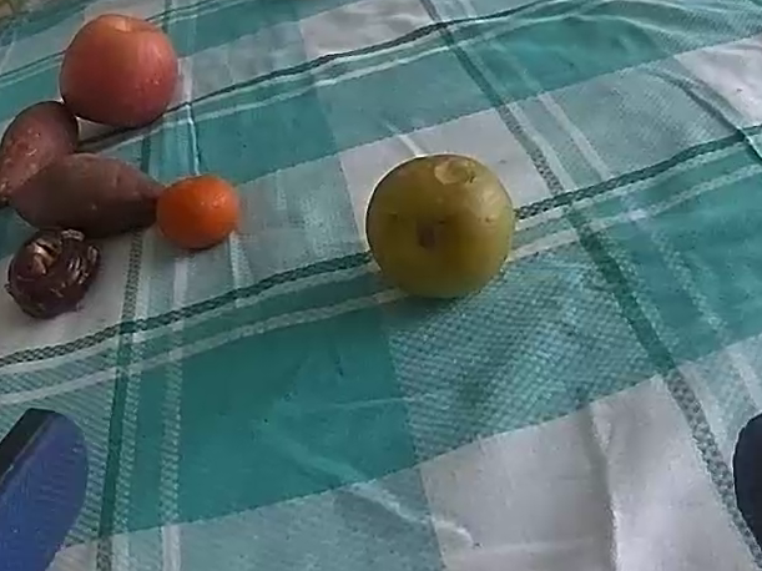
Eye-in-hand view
If a cursor that belongs on the yellow-green fruit @ <439, 216> sat on the red apple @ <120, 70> instead, which way would it be off, left or right?
Left

A bar sliding in from the left side of the image would reach which one last, the red apple or the yellow-green fruit @ <439, 216>?
The yellow-green fruit

If the picture were mirrored top-to-bottom, would the yellow-green fruit @ <439, 216> then sit nearer the bottom edge than the red apple?
No

